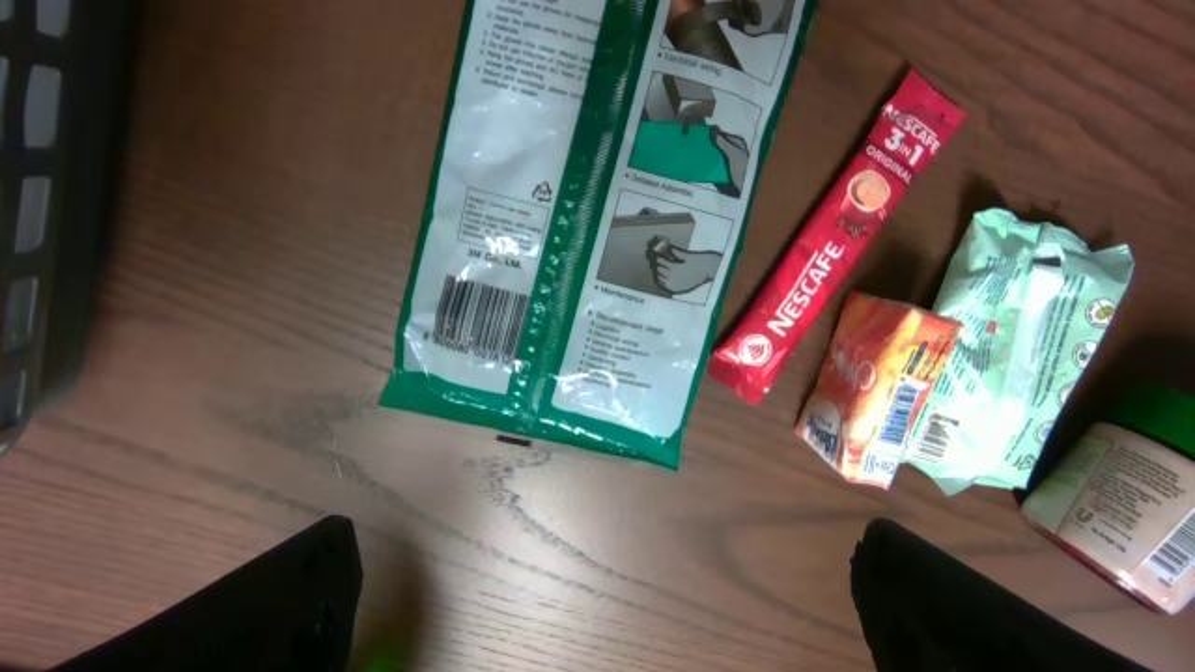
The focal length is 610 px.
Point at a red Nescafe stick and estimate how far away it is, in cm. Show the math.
Pixel: (919, 120)
Edges: (727, 384), (938, 92)
Size in the image = √((938 − 727)² + (384 − 92)²) = 360 px
Physical size ≈ 15.4 cm
Depth = focal length × physical size / size in the image = 610 × 15.4 / 360 = 26.1 cm
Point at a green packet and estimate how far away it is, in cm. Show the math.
Pixel: (1031, 295)
Edges: (941, 486), (1060, 229)
Size in the image = √((1060 − 941)² + (486 − 229)²) = 283 px
Physical size ≈ 12.8 cm
Depth = focal length × physical size / size in the image = 610 × 12.8 / 283 = 27.6 cm
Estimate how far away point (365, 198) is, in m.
0.259
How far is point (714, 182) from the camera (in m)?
0.248
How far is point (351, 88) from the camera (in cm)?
24.8
